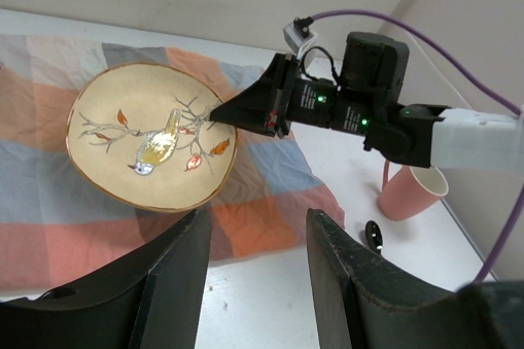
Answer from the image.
1. Quick check: fingertips to the plate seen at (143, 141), along the approach axis, how far?
[1] 25.5 cm [2] 37.0 cm
[1] 25.5 cm
2. Which way to the cloth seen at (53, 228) from the tool tip, left or right?
[1] right [2] left
[2] left
3. Left or right: where is the plate relative to the jaws?
[1] right [2] left
[2] left
4. The cloth: still ahead of the fingertips after they advance 20 cm in the direction they face?
[1] Yes [2] No
[2] No
